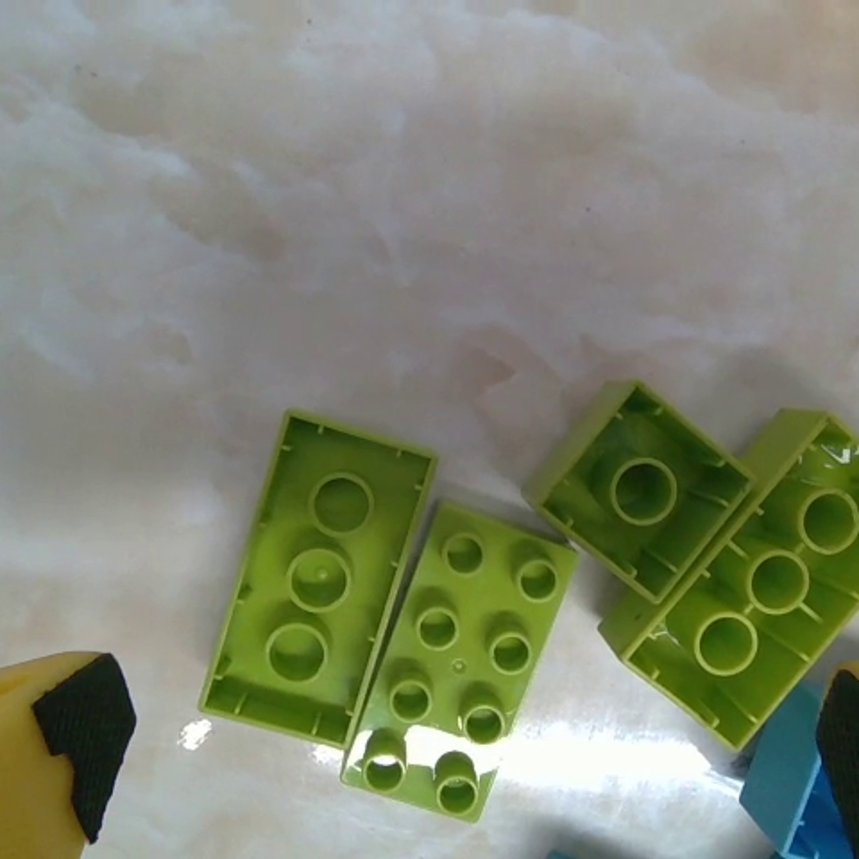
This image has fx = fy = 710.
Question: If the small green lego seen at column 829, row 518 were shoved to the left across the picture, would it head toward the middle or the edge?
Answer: the middle

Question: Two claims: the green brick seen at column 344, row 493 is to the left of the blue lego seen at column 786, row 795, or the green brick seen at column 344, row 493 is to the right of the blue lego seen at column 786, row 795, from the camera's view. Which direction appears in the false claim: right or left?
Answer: right

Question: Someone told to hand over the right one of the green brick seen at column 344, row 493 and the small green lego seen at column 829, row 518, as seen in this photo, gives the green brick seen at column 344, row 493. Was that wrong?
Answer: yes

